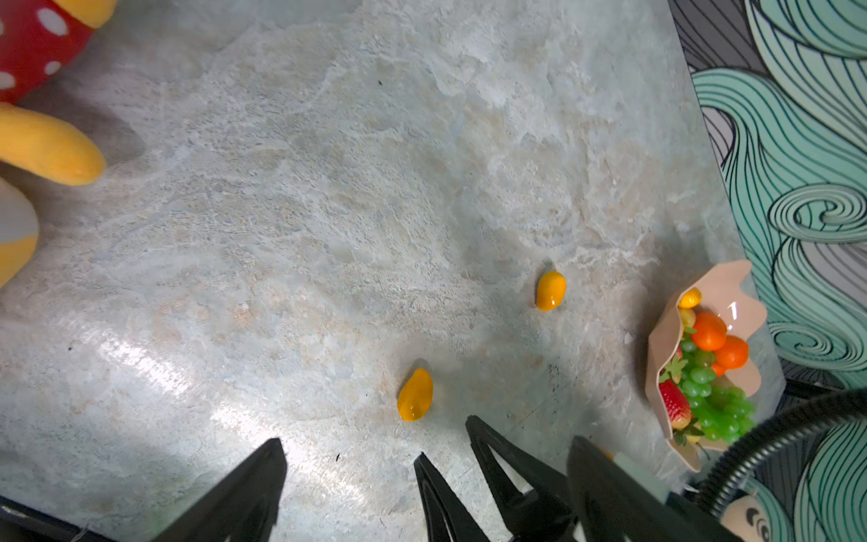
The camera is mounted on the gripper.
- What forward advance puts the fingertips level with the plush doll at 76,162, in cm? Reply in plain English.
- Along where the gripper points, the separation between its tips and the plush doll at 76,162 is 8.6 centimeters.
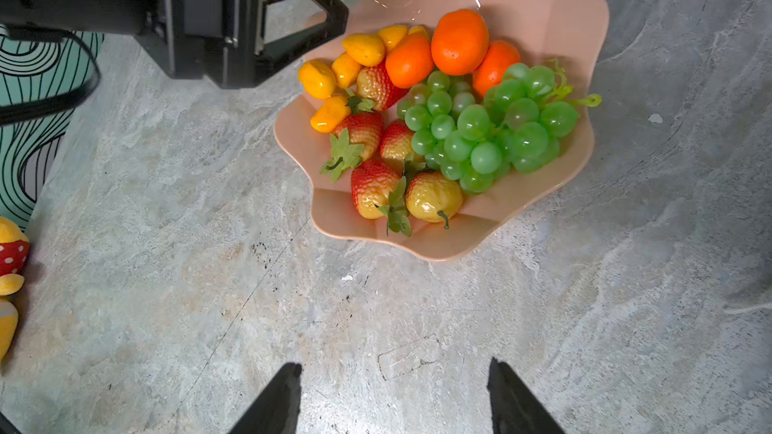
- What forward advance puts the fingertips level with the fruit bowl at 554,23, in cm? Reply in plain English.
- Along where the gripper points, the separation between its tips and the fruit bowl at 554,23 is 20.1 centimeters.
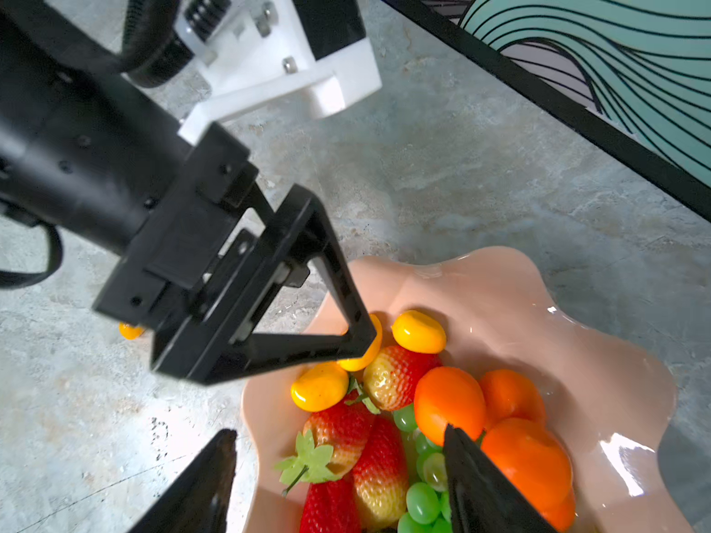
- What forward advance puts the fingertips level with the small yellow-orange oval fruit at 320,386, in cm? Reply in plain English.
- Along where the gripper points, the separation between its tips and the small yellow-orange oval fruit at 320,386 is 8.3 centimeters.
